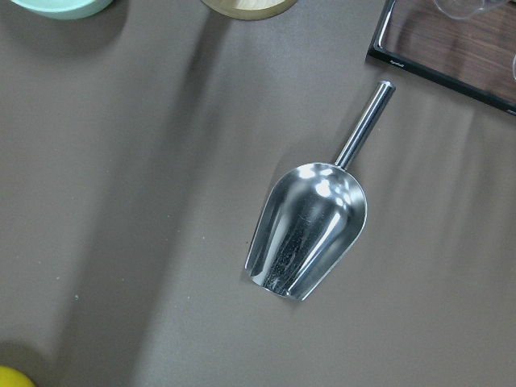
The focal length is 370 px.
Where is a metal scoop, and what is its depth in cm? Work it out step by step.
Location: (314, 213)
Endpoints: (302, 165), (365, 217)
Apparent size = sqrt((365 - 302)^2 + (217 - 165)^2) = 82 px
Actual size: about 8.0 cm
Depth = focal length * actual size / apparent size = 370 * 8.0 / 82 = 36.1 cm
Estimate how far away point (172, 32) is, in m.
0.395
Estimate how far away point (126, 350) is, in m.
0.386
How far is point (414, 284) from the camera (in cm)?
41.1
